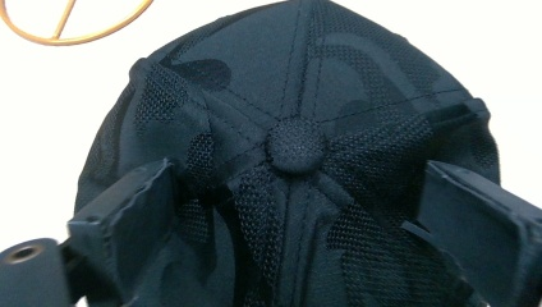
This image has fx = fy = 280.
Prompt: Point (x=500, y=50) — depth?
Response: 0.235 meters

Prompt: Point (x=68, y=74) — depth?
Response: 0.242 meters

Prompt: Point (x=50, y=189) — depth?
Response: 0.208 meters

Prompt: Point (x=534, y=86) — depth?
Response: 0.219 meters

